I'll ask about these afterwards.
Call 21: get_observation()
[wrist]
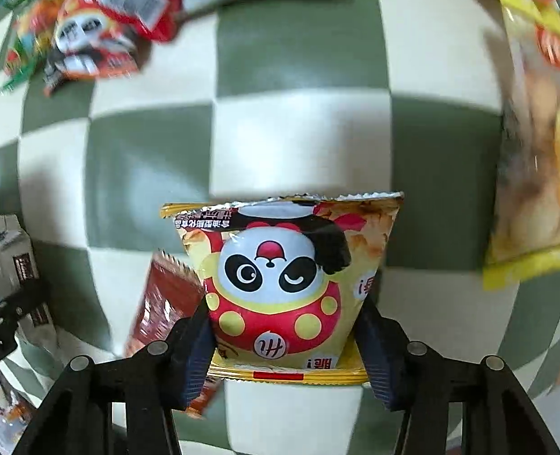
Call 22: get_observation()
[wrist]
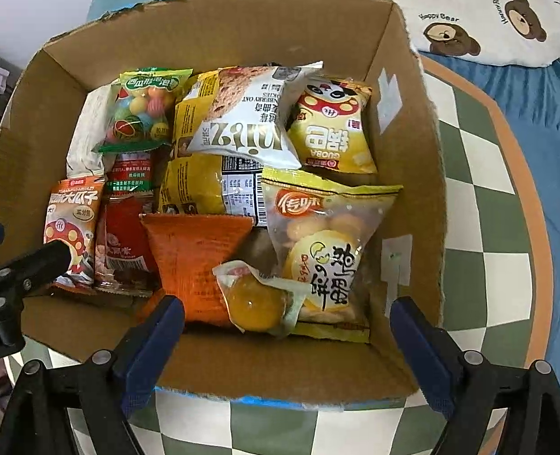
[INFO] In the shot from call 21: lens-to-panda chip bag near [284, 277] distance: 0.080 m
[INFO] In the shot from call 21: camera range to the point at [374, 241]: 0.079 m
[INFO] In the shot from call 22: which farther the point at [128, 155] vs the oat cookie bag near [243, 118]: The point at [128, 155]
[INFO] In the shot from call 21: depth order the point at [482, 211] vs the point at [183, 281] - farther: The point at [183, 281]
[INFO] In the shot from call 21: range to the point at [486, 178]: 0.098 m
